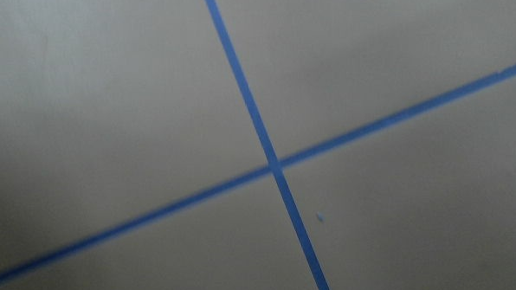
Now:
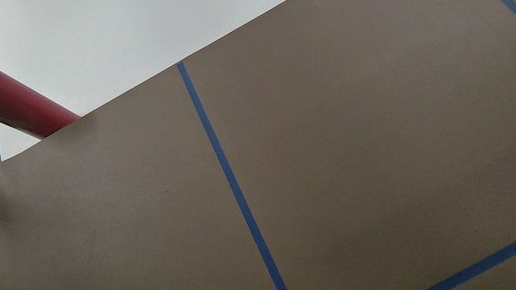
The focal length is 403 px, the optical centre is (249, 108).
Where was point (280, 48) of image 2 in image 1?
out of view
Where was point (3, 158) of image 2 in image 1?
out of view
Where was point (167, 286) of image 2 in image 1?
[128, 94]
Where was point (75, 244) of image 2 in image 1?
[24, 46]
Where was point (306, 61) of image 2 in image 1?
out of view
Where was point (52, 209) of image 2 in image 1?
out of view
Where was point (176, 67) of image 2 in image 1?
out of view
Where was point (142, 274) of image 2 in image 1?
[101, 81]
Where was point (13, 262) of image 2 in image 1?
out of view
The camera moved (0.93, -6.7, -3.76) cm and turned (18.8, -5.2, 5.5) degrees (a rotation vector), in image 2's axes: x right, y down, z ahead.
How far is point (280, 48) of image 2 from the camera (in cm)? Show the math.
Match in image 1: out of view, so can't triangulate
Depth by eye ≈ 55.0 cm
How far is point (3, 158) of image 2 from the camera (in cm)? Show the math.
Match in image 1: out of view, so can't triangulate
Depth by eye ≈ 71.7 cm
